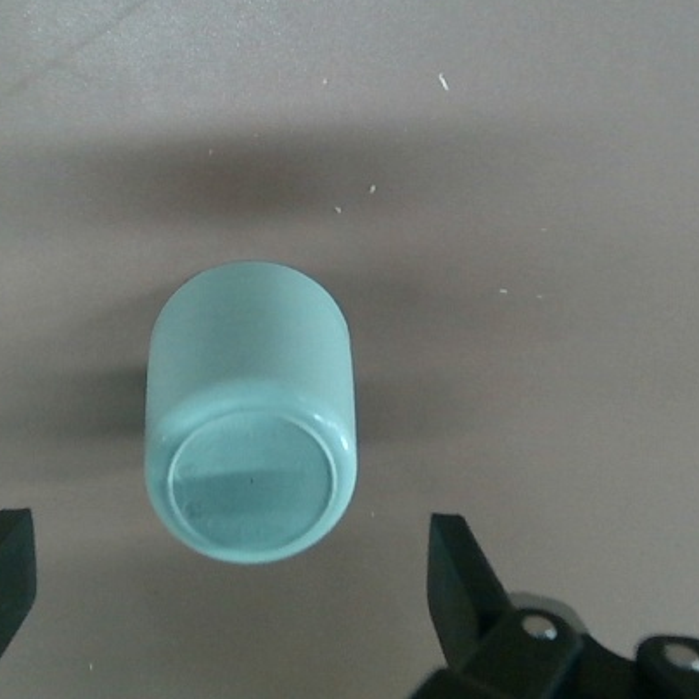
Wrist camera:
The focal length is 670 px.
How much jaw opening does the light blue cup at (250, 429) require?
approximately 2.3 inches
Depth reading at the light blue cup at (250, 429)?
approximately 6.6 inches
